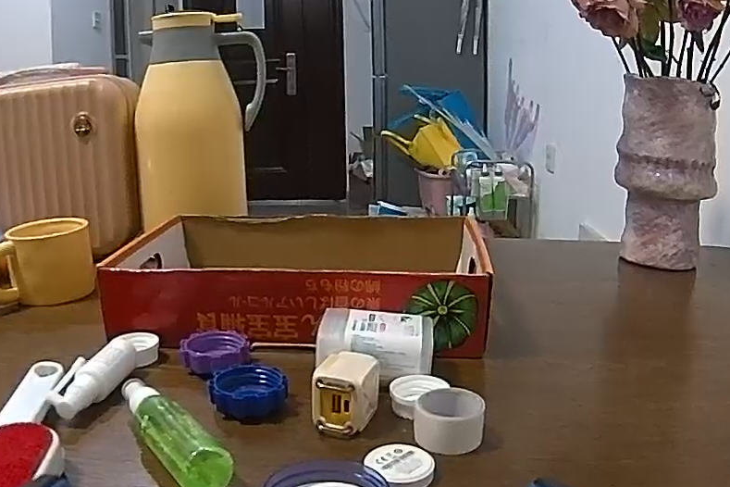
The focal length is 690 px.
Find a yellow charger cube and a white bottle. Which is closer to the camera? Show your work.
Yellow charger cube: at (342, 398), depth ≈ 43.5 cm
White bottle: at (382, 343), depth ≈ 48.7 cm
Depths: 43.5 < 48.7
Closer to the camera: yellow charger cube
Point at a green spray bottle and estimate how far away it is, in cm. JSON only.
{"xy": [179, 440], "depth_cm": 38.4}
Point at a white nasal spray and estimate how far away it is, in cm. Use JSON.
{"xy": [105, 375], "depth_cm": 48.8}
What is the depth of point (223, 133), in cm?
83.0
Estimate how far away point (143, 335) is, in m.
0.571
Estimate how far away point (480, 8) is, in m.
3.043
